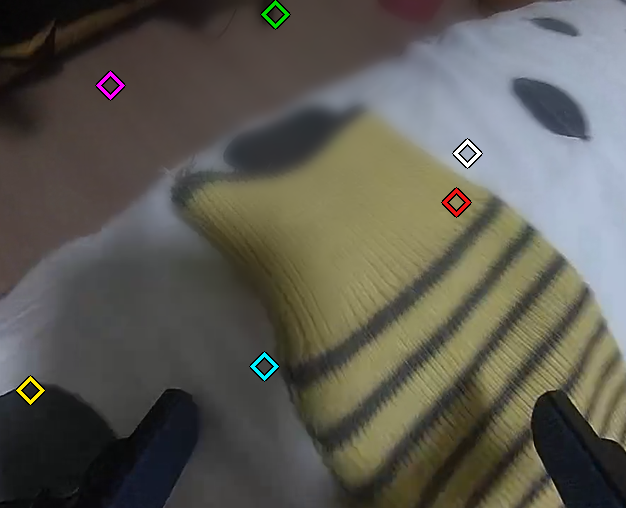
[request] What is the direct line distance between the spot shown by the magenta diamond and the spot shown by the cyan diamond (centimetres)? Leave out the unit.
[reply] 93.1
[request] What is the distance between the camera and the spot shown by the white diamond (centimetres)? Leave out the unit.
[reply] 18.6
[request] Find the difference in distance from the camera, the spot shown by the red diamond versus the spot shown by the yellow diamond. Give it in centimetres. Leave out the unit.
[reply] 4.6
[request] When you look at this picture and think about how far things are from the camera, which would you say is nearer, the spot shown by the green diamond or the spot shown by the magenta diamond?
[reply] spot shown by the magenta diamond
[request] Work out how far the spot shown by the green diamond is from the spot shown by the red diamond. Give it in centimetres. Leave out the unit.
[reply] 108.1
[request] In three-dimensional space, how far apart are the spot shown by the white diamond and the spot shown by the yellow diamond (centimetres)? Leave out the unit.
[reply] 19.6
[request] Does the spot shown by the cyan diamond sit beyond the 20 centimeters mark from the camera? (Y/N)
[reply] N
